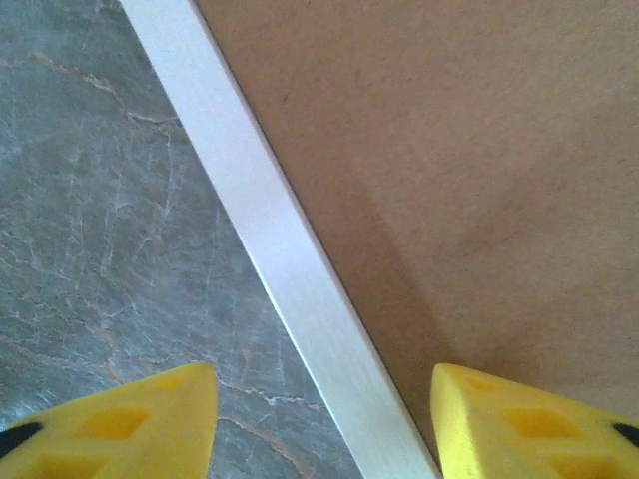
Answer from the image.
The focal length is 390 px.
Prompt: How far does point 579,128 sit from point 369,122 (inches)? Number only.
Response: 1.9

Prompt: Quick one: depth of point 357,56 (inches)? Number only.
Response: 4.0

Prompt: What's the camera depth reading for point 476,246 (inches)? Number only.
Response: 3.8

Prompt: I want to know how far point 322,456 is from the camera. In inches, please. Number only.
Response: 5.1

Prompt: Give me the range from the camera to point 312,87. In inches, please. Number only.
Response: 4.2

